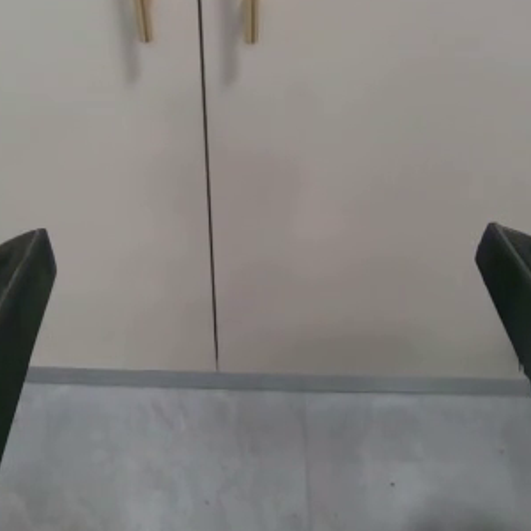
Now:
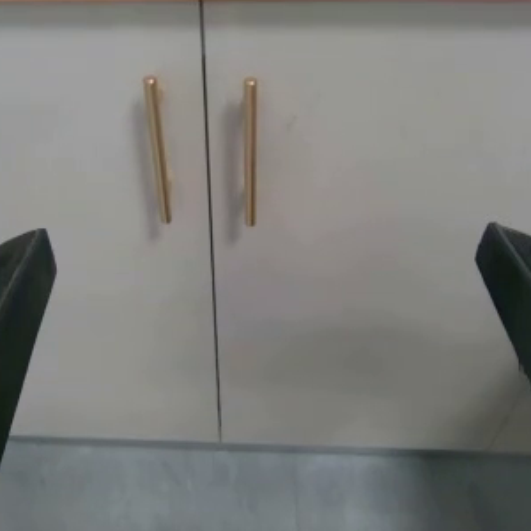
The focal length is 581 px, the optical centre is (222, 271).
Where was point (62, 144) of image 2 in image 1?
out of view
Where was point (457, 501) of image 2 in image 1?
[490, 442]
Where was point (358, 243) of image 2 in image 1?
[384, 83]
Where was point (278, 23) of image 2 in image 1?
out of view
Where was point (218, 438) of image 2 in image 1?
[215, 368]
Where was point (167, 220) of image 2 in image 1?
[146, 38]
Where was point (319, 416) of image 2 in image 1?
[332, 336]
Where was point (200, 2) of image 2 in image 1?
out of view
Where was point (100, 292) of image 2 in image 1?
[70, 162]
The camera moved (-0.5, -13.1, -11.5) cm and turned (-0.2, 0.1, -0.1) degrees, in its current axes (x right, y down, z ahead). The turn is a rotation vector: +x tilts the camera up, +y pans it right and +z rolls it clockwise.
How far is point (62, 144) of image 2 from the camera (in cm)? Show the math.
In image 1: out of view, so can't triangulate
Depth by eye ≈ 53.0 cm
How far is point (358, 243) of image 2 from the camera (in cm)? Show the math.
In image 1: (384, 83)
Lens distortion: small
With the camera's turn undone = (384, 83) rotated by (0.2, -0.1, 0.1) degrees = (383, 81)
Parallax in y = 81 - 243 = -162 px
Pixels from centre = 81 - 271 = -190 px
Depth = (focal length · move down - pixels from centre · move ahead) / parallax = (581 · (-13.1) - (-190) · (-11.5)) / (-162) = (-7611.1 - 2185) / (-162) = -9796.1 / (-162) = 60.5 cm
